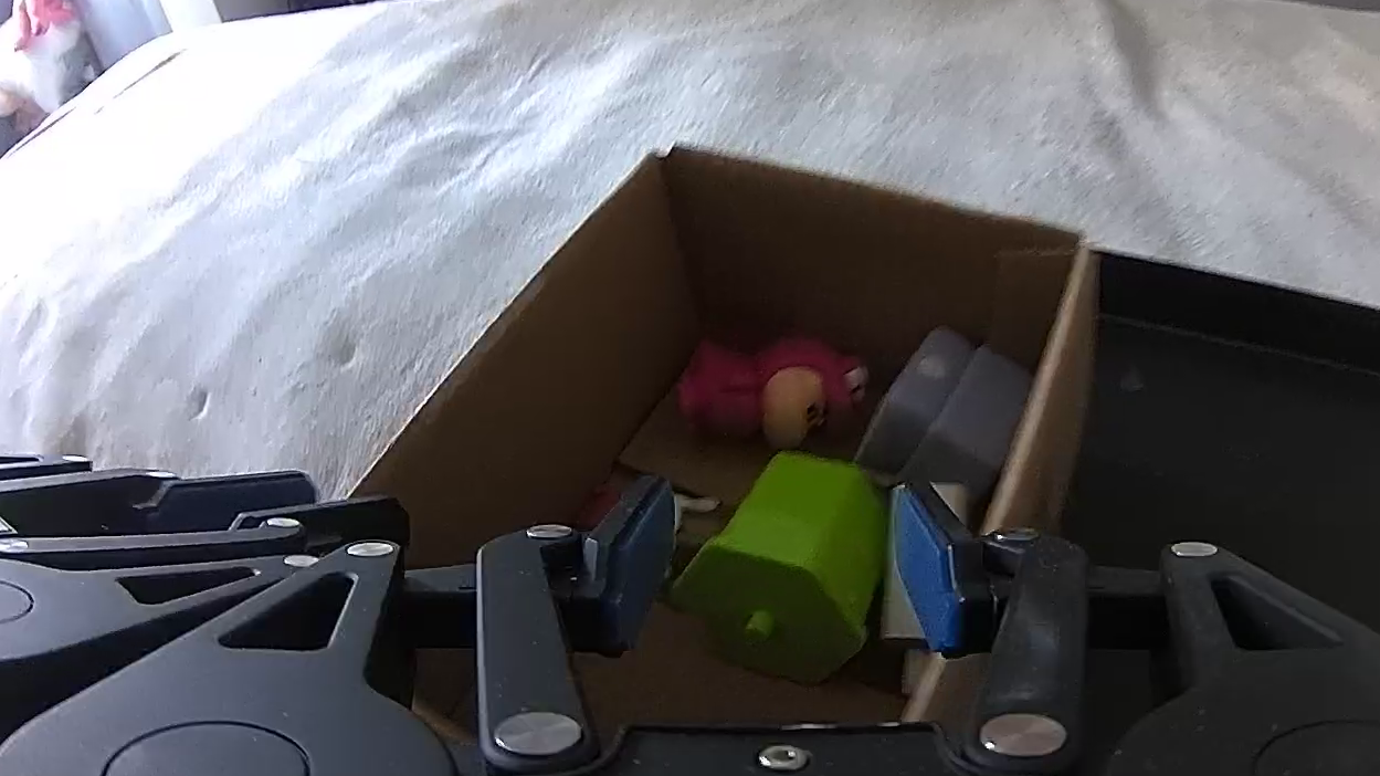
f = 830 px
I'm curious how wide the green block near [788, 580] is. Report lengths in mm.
45

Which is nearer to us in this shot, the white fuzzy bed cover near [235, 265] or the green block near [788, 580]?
green block

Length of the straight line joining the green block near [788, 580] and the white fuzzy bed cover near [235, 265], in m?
0.462

